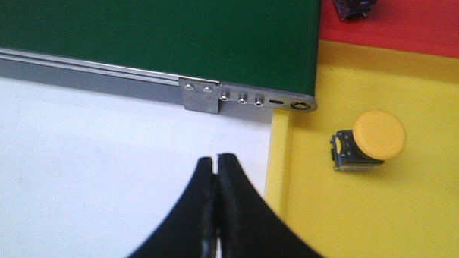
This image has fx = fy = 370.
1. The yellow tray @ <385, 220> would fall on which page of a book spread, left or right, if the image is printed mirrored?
left
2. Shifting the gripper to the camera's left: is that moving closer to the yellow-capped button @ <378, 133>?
no
